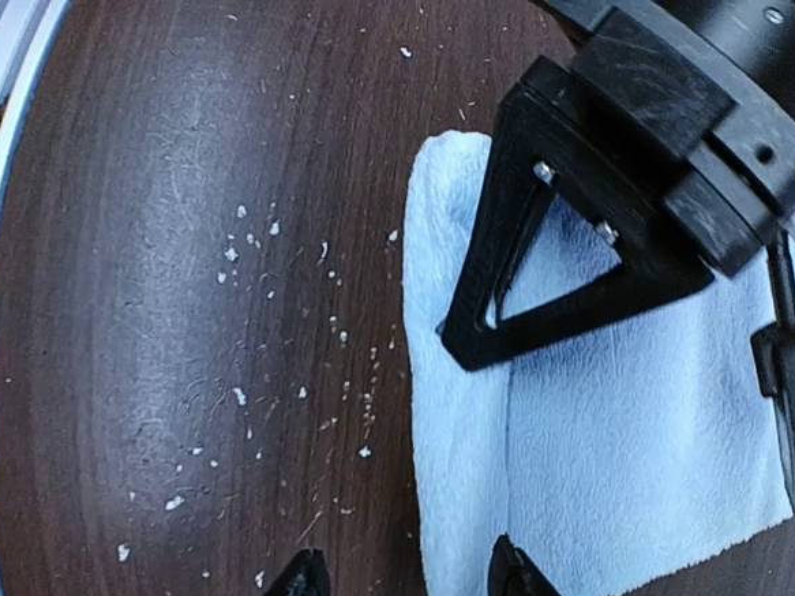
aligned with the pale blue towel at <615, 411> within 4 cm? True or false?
False
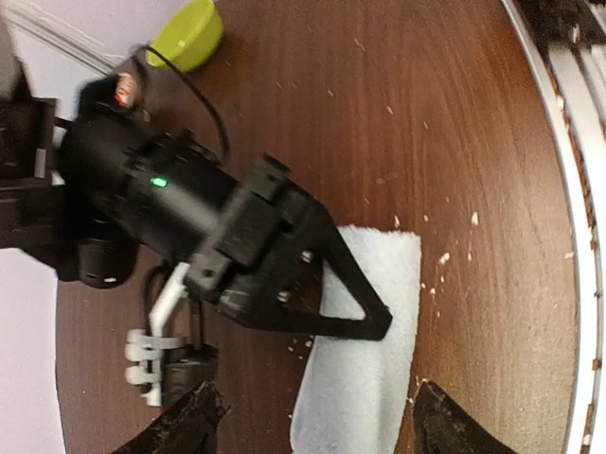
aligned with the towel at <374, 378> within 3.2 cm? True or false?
False
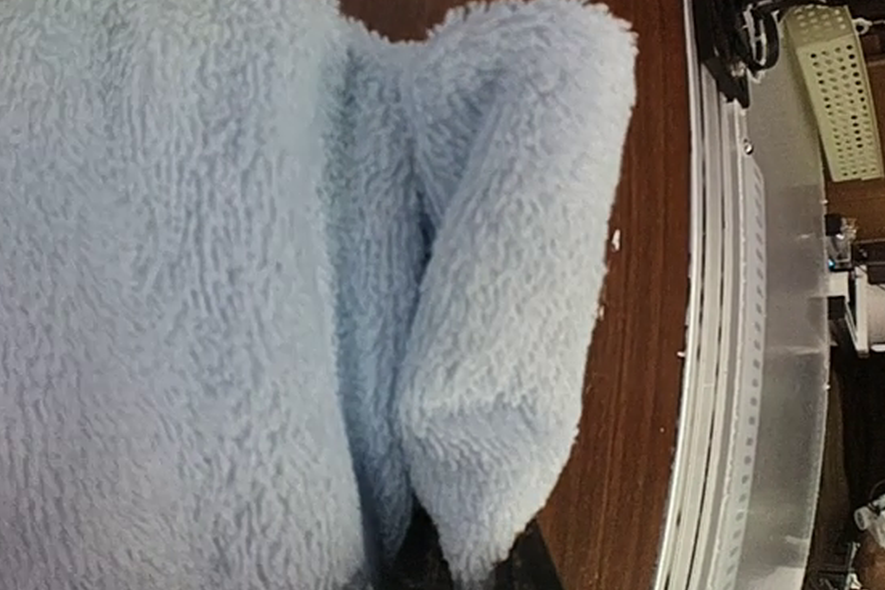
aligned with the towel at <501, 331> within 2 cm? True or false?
False
